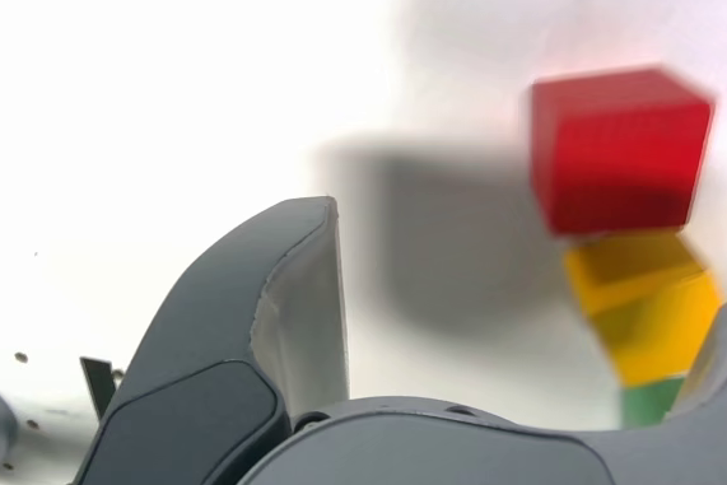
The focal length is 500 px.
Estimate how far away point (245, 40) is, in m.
0.181
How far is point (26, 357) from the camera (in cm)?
30.1
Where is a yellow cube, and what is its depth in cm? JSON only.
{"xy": [649, 298], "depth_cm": 16.6}
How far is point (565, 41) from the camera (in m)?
0.164
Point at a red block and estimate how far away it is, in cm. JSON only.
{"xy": [616, 138], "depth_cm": 14.0}
